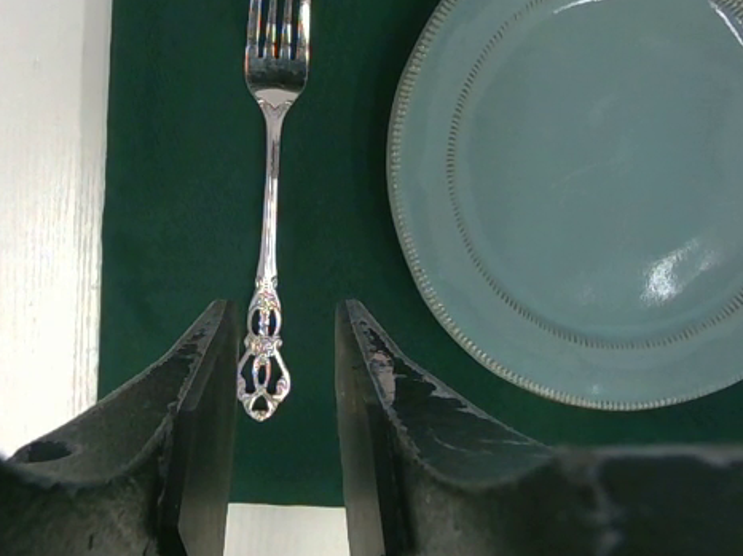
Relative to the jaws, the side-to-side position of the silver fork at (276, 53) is 0.5 cm left.
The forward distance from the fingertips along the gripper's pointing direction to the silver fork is 16.5 cm.
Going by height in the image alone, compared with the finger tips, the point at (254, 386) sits lower.
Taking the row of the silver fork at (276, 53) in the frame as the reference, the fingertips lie below it.
